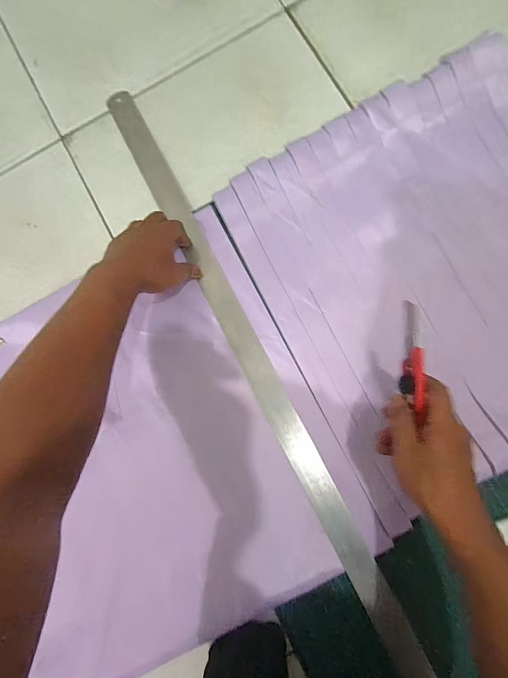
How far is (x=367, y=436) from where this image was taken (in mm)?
408

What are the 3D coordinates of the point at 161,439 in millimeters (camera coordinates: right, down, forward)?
(-124, 135, 425)

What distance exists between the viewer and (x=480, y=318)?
42.6cm

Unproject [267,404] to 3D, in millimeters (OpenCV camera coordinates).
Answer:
(17, 88, 433)

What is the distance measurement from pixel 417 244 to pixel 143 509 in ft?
1.623

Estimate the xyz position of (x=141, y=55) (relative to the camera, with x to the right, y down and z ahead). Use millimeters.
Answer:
(-181, -447, 558)

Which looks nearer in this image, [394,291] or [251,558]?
[251,558]

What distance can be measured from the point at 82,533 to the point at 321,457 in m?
0.300

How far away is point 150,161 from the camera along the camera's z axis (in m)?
0.509

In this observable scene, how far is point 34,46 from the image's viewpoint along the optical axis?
55.9 centimetres

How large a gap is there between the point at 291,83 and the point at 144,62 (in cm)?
24.2

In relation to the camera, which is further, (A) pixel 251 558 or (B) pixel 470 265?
(B) pixel 470 265

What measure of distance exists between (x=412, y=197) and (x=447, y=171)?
0.056 metres

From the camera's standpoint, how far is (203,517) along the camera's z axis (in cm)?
40.9

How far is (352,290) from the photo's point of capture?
1.468 feet

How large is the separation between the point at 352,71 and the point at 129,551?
71.8cm

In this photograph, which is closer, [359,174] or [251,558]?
[251,558]

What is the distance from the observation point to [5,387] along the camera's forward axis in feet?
0.779

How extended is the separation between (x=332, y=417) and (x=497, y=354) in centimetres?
21.6

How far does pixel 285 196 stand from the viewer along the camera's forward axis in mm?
468

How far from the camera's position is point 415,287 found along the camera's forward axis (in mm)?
444
